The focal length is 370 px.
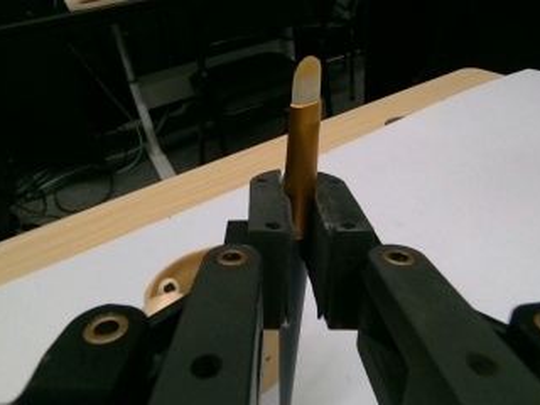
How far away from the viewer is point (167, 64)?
179.7cm

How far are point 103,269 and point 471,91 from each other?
0.53 metres

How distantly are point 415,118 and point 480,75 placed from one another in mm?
240

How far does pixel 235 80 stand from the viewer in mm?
1266

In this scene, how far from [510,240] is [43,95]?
1709 mm

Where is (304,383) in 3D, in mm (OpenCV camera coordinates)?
(22, 116, 233)

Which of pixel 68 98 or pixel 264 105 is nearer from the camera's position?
pixel 264 105

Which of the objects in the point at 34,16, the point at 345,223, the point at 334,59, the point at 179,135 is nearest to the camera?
the point at 345,223

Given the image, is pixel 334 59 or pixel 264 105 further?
pixel 334 59

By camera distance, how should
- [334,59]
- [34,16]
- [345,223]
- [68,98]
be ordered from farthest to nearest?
[334,59] → [68,98] → [34,16] → [345,223]

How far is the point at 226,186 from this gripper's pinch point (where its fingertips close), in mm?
334

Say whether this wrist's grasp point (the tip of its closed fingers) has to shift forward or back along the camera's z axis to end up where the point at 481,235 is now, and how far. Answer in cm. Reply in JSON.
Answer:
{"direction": "forward", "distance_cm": 20.4}

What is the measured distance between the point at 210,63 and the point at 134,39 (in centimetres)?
42.8

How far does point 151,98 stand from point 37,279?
1.36m

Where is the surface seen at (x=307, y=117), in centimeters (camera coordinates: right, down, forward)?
(1.0, -2.2, 9.4)

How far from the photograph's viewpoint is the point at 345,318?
3.44 inches

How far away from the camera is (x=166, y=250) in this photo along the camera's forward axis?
1.117 ft

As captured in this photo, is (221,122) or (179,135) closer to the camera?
(221,122)

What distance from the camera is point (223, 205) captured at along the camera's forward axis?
0.39m

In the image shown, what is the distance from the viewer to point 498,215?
13.09 inches

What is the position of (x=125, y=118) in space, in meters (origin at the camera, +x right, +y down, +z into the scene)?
(-0.721, -0.417, 1.824)

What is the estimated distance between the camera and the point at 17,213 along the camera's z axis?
1518 millimetres

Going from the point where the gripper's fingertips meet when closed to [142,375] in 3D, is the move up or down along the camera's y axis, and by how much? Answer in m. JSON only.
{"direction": "down", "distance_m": 0.026}

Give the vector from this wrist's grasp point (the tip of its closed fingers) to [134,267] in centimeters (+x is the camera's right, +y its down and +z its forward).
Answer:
(-13.2, 5.6, 21.7)

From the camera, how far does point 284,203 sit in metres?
0.09

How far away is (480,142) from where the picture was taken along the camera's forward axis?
42.6cm

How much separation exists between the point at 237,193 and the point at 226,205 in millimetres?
21
